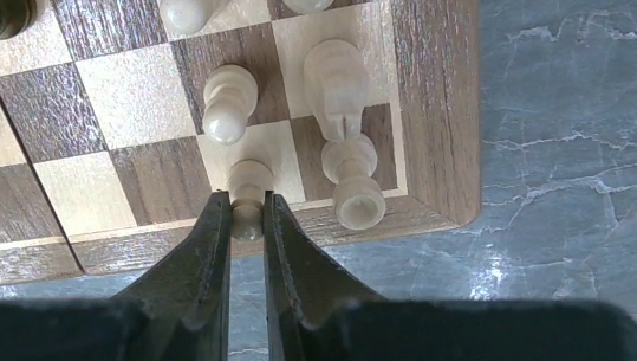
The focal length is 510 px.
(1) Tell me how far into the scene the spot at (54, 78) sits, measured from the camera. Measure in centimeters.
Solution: ~14.4 centimeters
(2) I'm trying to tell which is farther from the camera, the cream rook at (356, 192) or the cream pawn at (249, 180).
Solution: the cream pawn
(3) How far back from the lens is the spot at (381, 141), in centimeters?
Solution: ~16.1 centimeters
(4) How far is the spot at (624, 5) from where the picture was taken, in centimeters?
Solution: ~16.7 centimeters
